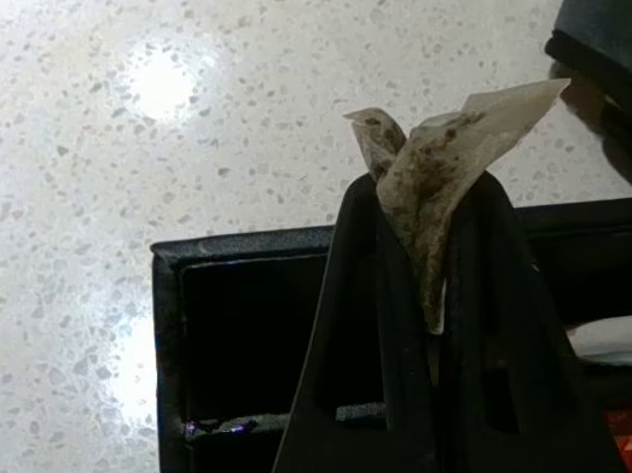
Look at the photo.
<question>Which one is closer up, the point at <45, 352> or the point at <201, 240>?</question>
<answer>The point at <201, 240>.</answer>
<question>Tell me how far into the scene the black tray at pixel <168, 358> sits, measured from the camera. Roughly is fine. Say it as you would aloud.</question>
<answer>Sixteen centimetres.</answer>
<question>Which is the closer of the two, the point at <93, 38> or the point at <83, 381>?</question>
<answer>The point at <83, 381>.</answer>
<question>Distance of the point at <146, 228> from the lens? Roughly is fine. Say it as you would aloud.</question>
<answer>Twenty-six centimetres.</answer>
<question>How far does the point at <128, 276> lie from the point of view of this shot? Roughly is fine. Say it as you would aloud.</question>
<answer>Twenty-six centimetres.</answer>
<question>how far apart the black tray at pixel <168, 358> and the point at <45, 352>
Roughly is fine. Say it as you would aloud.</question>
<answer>Eleven centimetres.</answer>
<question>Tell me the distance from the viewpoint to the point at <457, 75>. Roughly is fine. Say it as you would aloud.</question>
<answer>Twenty-eight centimetres.</answer>
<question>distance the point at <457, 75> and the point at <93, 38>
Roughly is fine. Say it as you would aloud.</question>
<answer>Thirteen centimetres.</answer>
